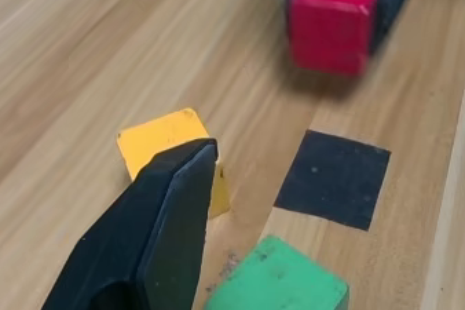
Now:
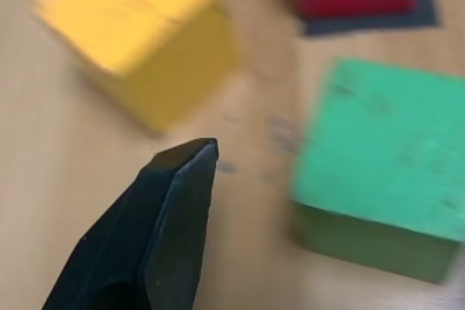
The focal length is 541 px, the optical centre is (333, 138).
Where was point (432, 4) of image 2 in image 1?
[370, 214]
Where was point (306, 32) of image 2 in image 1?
[280, 204]
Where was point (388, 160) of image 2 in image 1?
[266, 308]
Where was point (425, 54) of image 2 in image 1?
[348, 247]
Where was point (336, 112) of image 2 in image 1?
[251, 267]
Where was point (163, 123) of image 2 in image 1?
hidden
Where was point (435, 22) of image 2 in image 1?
[365, 227]
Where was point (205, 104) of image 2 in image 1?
hidden
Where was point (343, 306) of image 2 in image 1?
out of view
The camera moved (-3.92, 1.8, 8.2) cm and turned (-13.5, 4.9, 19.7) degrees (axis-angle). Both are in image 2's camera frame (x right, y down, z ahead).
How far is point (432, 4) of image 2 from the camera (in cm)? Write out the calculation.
Same point in image 1: (370, 214)
Lens distortion: small
With the camera's turn undone = (370, 214) rotated by (13.5, -4.9, -19.7) degrees = (326, 79)
Disparity in x = 326 - 432 = -106 px
Pixels from centre = 326 - 333 = -7 px
Depth = (focal length * move right - pixels from centre * move ahead) / disparity = (541 * (-3.92) - (-7) * 8.2) / (-106) = (-2120.72 - (-57.4)) / (-106) = -2063.32 / (-106) = 19.5 cm
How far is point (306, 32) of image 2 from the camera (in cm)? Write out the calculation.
Same point in image 1: (280, 204)
Lens distortion: small
With the camera's turn undone = (280, 204) rotated by (13.5, -4.9, -19.7) degrees = (238, 101)
Disparity in y = 101 - 32 = 69 px
Pixels from centre = 101 - 138 = -37 px
Depth = (focal length * move down - pixels from centre * move ahead) / disparity = (541 * 1.8 - (-37) * 8.2) / 69 = (973.8 - (-303.4)) / 69 = 1277.2 / 69 = 18.5 cm
